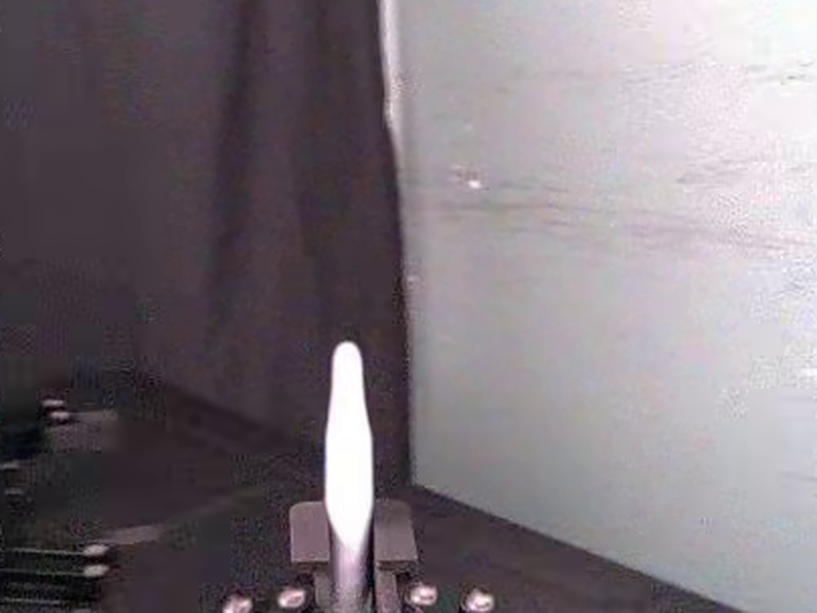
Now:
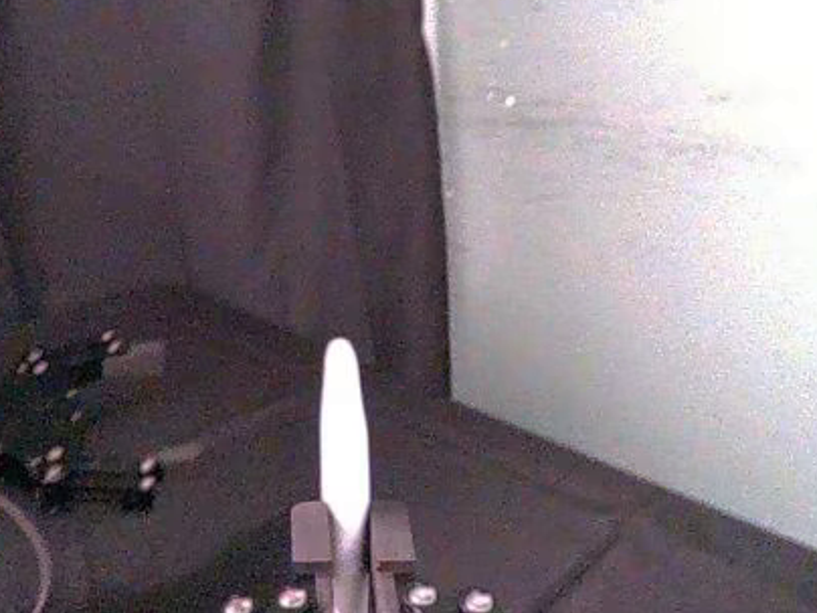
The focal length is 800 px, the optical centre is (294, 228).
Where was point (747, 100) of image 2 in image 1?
[716, 180]
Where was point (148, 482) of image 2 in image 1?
[96, 570]
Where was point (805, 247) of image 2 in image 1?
[783, 330]
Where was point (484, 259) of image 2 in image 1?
[450, 349]
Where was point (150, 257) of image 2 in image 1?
[99, 341]
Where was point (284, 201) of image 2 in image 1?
[243, 284]
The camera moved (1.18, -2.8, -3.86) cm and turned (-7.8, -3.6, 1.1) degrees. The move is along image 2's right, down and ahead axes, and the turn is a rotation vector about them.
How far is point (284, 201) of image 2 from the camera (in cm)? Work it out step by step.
In image 1: (243, 284)
Lens distortion: small
Corrected for the turn = (243, 284) rotated by (7.8, 3.6, -1.1) degrees = (293, 175)
Shift in y = 175 - 201 = -26 px
Pixels from centre = 175 - 228 = -53 px
Depth = (focal length * move down - pixels from centre * move ahead) / shift = (800 * (-2.8) - (-53) * (-3.86)) / (-26) = (-2240 - 204.58) / (-26) = -2444.58 / (-26) = 94.0 cm
